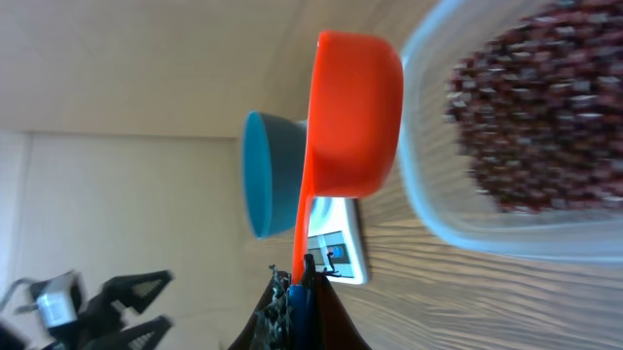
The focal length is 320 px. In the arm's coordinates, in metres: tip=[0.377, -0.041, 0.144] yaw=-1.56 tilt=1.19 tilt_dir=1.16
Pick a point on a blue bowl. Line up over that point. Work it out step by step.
Blue bowl: at (274, 139)
Going straight down, the gripper lands at: (597, 239)
Offset right in the picture: about -0.250 m
Offset up in the picture: about 0.061 m
Picture right, in the arm's axes = (cos(yaw), sin(yaw)) = (cos(-1.56), sin(-1.56)) = (0.011, -1.000)
Picture up, in the arm's axes = (-sin(yaw), cos(yaw)) = (1.000, 0.011)
Move = offset right * picture right + offset up * picture up = -0.250 * (0.011, -1.000) + 0.061 * (1.000, 0.011) = (0.058, 0.251) m
Target = tip + move = (0.377, -0.041) + (0.058, 0.251) = (0.435, 0.210) m
Distance to move = sqrt(0.058^2 + 0.251^2) = 0.258 m
Lined up to begin with (within 0.02 m)? 0.258 >= 0.02, so no
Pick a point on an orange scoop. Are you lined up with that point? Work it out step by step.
Orange scoop: at (355, 95)
Going straight down, the gripper lands at: (597, 239)
Offset right in the picture: about -0.003 m
Offset up in the picture: about 0.059 m
Picture right, in the arm's axes = (cos(yaw), sin(yaw)) = (cos(-1.56), sin(-1.56)) = (0.011, -1.000)
Picture up, in the arm's axes = (-sin(yaw), cos(yaw)) = (1.000, 0.011)
Move = offset right * picture right + offset up * picture up = -0.003 * (0.011, -1.000) + 0.059 * (1.000, 0.011) = (0.059, 0.004) m
Target = tip + move = (0.377, -0.041) + (0.059, 0.004) = (0.436, -0.037) m
Distance to move = sqrt(0.059^2 + 0.004^2) = 0.059 m
Lined up (within 0.02 m)? 0.059 >= 0.02, so no
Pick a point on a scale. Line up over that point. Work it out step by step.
Scale: at (334, 237)
Going straight down, the gripper lands at: (597, 239)
Offset right in the picture: about -0.253 m
Offset up in the picture: about -0.055 m
Picture right, in the arm's axes = (cos(yaw), sin(yaw)) = (cos(-1.56), sin(-1.56)) = (0.011, -1.000)
Picture up, in the arm's axes = (-sin(yaw), cos(yaw)) = (1.000, 0.011)
Move = offset right * picture right + offset up * picture up = -0.253 * (0.011, -1.000) + (-0.055) * (1.000, 0.011) = (-0.058, 0.252) m
Target = tip + move = (0.377, -0.041) + (-0.058, 0.252) = (0.319, 0.211) m
Distance to move = sqrt((-0.058)^2 + 0.252^2) = 0.259 m
Lined up to begin with (within 0.02 m)? 0.259 >= 0.02, so no
